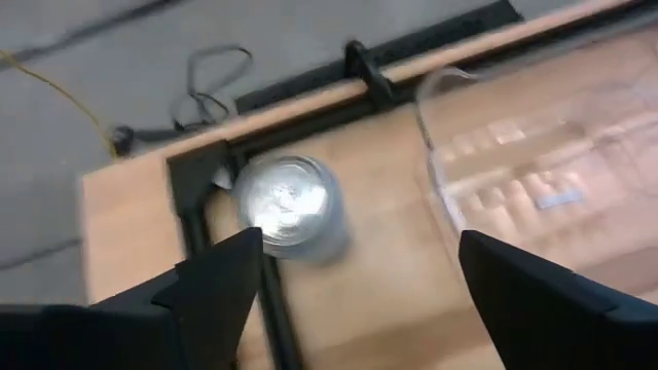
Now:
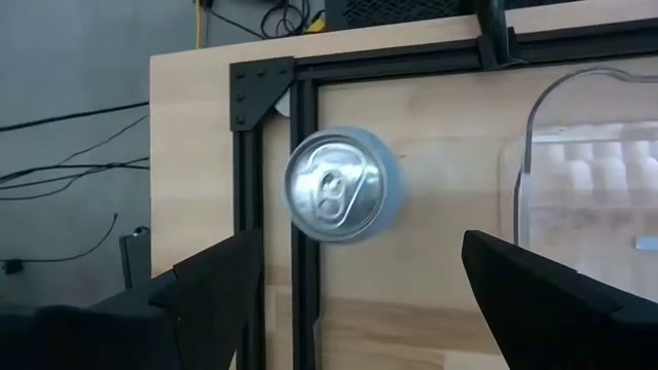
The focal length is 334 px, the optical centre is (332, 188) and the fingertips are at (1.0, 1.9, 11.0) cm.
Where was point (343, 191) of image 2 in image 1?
[296, 200]
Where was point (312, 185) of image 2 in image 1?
[267, 205]
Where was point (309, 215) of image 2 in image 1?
[271, 230]
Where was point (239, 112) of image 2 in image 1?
[182, 195]
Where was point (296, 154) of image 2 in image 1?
[248, 184]
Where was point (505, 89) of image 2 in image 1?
[401, 122]
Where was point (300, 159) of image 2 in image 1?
[252, 189]
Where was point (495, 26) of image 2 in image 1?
[376, 79]
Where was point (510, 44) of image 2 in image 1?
[391, 89]
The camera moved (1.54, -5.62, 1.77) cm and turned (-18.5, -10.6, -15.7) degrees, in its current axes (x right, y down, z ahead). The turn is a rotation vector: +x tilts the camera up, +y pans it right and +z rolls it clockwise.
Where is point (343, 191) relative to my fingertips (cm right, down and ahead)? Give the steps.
In image 1: (296, 200)
Lens distortion: small
Without the rotation = (296, 200) rotated by (18.5, 10.6, 15.7) degrees = (371, 89)
Parallax in y = 89 - 191 = -102 px
Pixels from centre = 89 - 188 = -99 px
Depth = (focal length * move down - pixels from centre * move ahead) / parallax = (334 * (-5.62) - (-99) * 1.77) / (-102) = (-1877.08 - (-175.23)) / (-102) = -1701.85 / (-102) = 16.7 cm
Right of the camera = (x - centre x) * depth / focal length = (343 - 332) * 16.7 / 334 = 0.5 cm
Down from the camera = (y - centre y) * depth / focal length = (191 - 188) * 16.7 / 334 = 0.1 cm
Offset = (right, down, depth) - fingertips = (0.5, 0.1, 16.7) - (1.0, 1.9, 11.0) = (-0.5, -1.8, 5.7) cm
Would the fingertips close on that exact spot? no
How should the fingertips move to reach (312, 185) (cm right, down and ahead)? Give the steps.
In image 1: (267, 205)
Lens distortion: small
Without the rotation = (267, 205) rotated by (18.5, 10.6, 15.7) degrees = (341, 86)
Parallax in y = 86 - 185 = -99 px
Pixels from centre = 86 - 188 = -102 px
Depth = (focal length * move down - pixels from centre * move ahead) / parallax = (334 * (-5.62) - (-102) * 1.77) / (-99) = (-1877.08 - (-180.54)) / (-99) = -1696.54 / (-99) = 17.1 cm
Right of the camera = (x - centre x) * depth / focal length = (312 - 332) * 17.1 / 334 = -1.0 cm
Down from the camera = (y - centre y) * depth / focal length = (185 - 188) * 17.1 / 334 = -0.2 cm
Offset = (right, down, depth) - fingertips = (-1.0, -0.2, 17.1) - (1.0, 1.9, 11.0) = (-2.0, -2.1, 6.1) cm
Would the fingertips close on that exact spot? no
